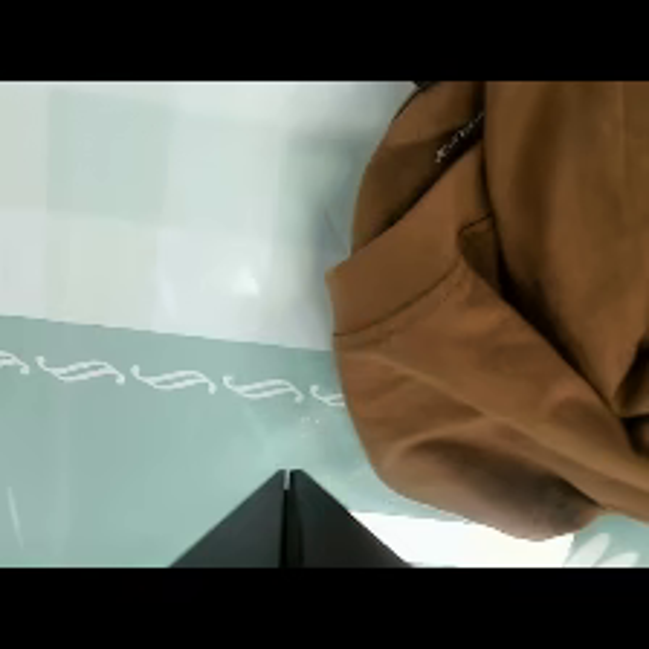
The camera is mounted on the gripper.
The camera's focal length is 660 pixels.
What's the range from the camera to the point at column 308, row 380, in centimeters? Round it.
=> 29 cm
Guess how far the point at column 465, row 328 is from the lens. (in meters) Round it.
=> 0.23 m
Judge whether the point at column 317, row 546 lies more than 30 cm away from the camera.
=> No
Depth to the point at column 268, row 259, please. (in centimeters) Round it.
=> 26 cm
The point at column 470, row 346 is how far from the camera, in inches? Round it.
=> 9 in
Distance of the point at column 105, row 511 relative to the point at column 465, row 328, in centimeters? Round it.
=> 18 cm
